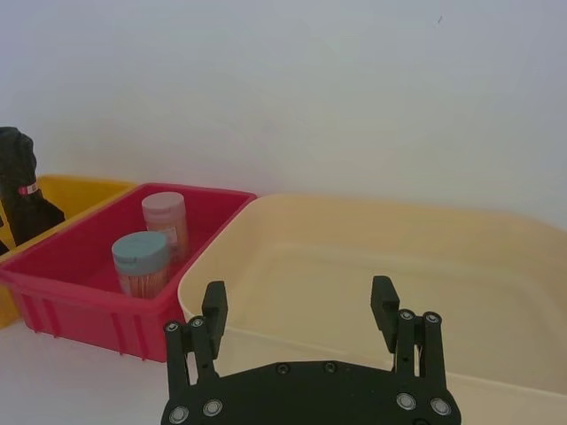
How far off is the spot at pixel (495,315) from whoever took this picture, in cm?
35.4 cm.
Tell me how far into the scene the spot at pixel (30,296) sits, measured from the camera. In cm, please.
Its depth is about 30.7 cm.
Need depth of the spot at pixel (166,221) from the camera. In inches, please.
I'd estimate 16.1 in.
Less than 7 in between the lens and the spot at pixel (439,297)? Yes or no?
No
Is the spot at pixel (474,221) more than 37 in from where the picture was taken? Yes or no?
No
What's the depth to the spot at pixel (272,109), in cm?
Around 43.4 cm.
